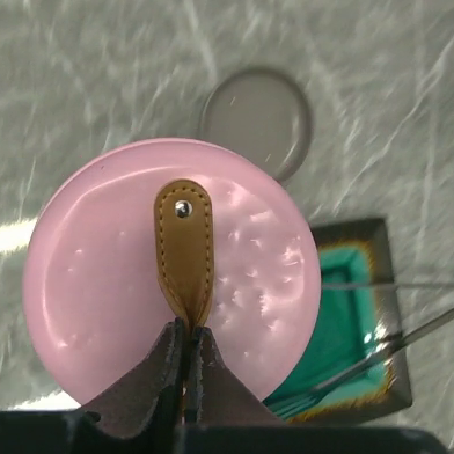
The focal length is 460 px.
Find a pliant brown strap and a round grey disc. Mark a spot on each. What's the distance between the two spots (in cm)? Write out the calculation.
Pliant brown strap: pixel (184, 248), depth ≈ 14.5 cm
Round grey disc: pixel (256, 116), depth ≈ 43.2 cm
Difference in the image plane ≈ 15.6 cm
Depth difference = 43.2 − 14.5 = 28.7 cm
Total distance = √(difference in the image plane² + depth difference²) = √(15.6² + 28.7²) = 32.7 cm
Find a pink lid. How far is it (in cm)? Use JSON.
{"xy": [97, 312], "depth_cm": 15.1}
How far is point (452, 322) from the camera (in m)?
0.522
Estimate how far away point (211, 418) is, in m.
0.034
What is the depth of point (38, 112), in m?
0.388
